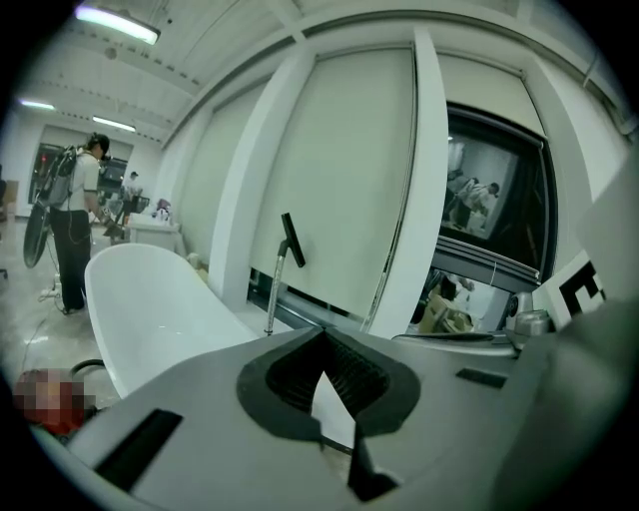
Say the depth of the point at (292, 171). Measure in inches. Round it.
32 in
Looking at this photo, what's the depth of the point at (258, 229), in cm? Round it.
90 cm
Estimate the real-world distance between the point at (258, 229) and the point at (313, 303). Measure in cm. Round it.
62 cm
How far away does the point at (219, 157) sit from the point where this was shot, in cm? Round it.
126 cm
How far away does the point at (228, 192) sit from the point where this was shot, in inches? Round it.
31 in
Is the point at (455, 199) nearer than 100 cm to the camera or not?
yes
